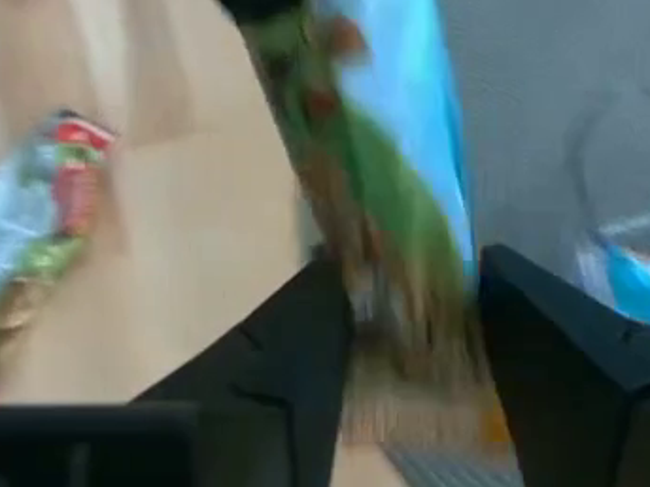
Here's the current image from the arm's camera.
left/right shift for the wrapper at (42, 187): Left: 15 centimeters
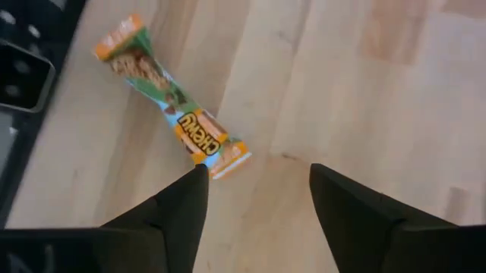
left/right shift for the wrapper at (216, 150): Left: 3 centimeters
